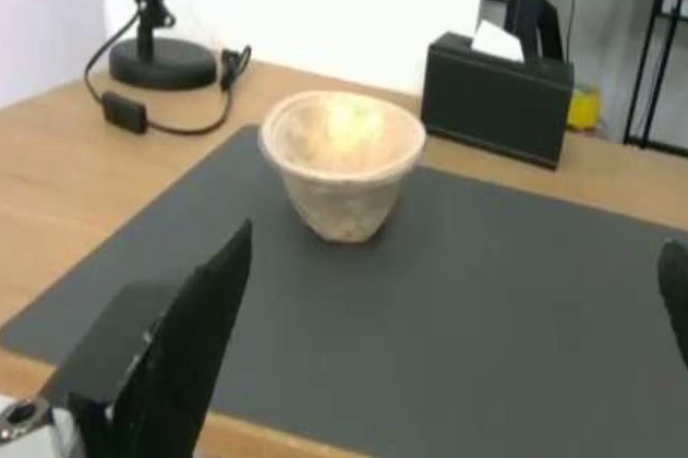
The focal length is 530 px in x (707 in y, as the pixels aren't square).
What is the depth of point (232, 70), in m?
0.78
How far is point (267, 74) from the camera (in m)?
0.87
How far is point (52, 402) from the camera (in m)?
0.08
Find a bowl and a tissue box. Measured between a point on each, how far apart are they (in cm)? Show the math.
Bowl: pixel (342, 149), depth ≈ 56.0 cm
Tissue box: pixel (502, 106), depth ≈ 71.6 cm
Offset across the image ≈ 20.6 cm
Depth offset = 71.6 - 56.0 = 15.6 cm
Total distance = √(offset across the image² + depth offset²) = √(20.6² + 15.6²) = 25.8 cm
